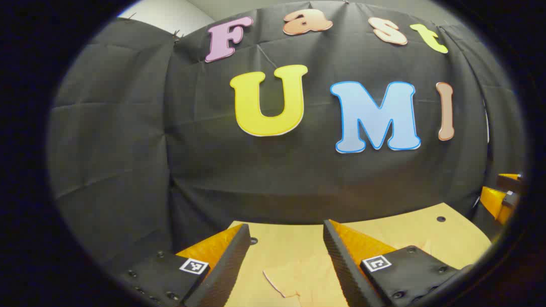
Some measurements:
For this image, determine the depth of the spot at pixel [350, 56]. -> Roughly 61.2 cm.
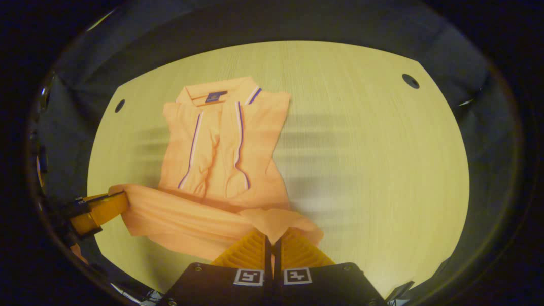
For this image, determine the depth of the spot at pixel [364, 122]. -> Roughly 24.2 cm.
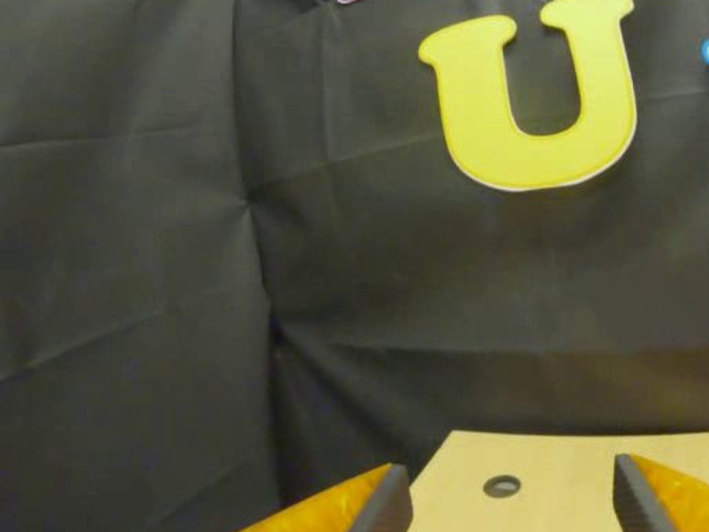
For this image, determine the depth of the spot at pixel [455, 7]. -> Roughly 72.8 cm.
